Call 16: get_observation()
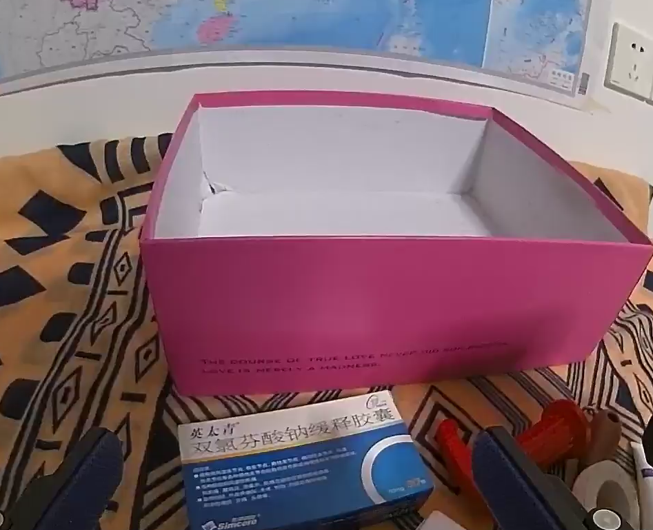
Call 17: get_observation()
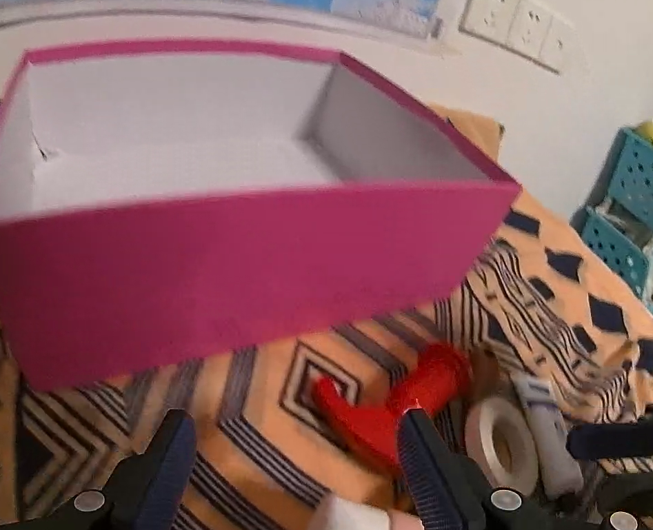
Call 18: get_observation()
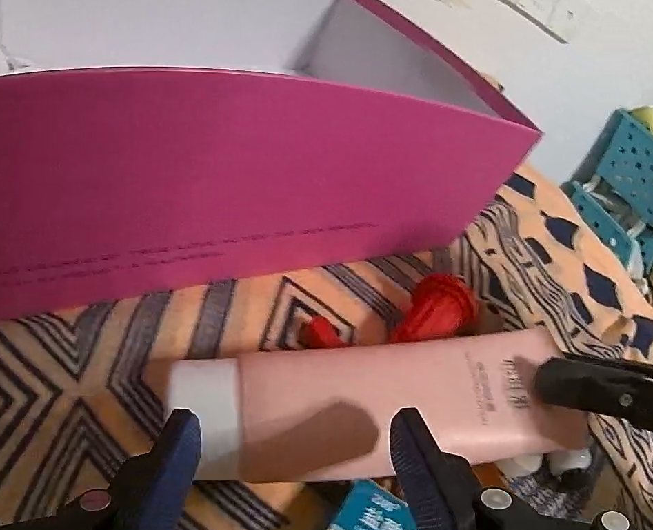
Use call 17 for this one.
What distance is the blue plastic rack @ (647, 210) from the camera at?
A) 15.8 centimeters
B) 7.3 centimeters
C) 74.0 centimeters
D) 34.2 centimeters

C

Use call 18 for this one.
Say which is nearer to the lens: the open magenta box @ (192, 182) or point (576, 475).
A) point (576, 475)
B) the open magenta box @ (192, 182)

B

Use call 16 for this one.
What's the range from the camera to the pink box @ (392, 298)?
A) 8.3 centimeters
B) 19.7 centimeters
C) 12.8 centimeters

B

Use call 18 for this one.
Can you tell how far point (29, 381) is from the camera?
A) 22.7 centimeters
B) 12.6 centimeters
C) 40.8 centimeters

B

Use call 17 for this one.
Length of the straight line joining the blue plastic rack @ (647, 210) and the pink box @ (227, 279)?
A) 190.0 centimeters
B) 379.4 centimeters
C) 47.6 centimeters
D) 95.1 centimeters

D

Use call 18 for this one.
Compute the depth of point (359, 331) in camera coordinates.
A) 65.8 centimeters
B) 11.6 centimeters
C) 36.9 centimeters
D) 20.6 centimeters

D

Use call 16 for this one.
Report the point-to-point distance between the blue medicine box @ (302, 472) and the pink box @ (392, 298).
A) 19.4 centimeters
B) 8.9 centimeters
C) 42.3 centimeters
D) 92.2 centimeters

B

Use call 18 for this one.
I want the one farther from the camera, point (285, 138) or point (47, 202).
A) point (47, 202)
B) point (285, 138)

B

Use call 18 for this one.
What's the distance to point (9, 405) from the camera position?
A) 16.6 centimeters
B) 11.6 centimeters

B

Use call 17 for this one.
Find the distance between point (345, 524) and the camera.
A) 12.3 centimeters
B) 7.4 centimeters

A

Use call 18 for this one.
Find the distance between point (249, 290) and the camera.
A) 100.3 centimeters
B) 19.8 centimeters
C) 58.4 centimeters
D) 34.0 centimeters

B

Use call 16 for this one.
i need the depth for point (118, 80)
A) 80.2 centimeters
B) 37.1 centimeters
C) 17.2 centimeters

B

